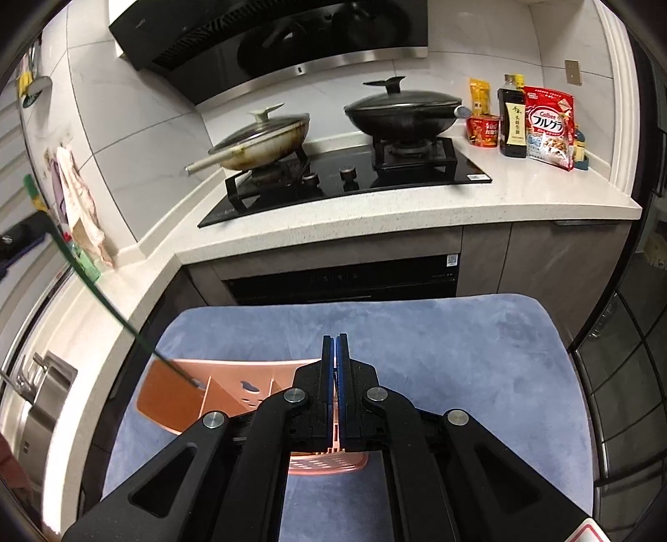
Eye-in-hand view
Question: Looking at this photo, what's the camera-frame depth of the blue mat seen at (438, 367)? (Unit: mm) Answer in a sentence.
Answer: Measured from the camera, the blue mat seen at (438, 367) is 286 millimeters away.

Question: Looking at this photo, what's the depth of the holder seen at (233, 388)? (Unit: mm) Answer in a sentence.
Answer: Measured from the camera, the holder seen at (233, 388) is 210 millimeters away.

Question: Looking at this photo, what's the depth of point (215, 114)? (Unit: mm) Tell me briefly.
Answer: Measured from the camera, point (215, 114) is 819 millimeters away.

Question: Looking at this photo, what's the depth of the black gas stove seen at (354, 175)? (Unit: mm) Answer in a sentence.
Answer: Measured from the camera, the black gas stove seen at (354, 175) is 565 millimeters away.

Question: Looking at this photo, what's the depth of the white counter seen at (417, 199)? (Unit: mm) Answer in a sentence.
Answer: Measured from the camera, the white counter seen at (417, 199) is 475 millimeters away.

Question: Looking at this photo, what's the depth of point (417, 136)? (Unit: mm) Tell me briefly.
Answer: Measured from the camera, point (417, 136) is 539 millimeters away.

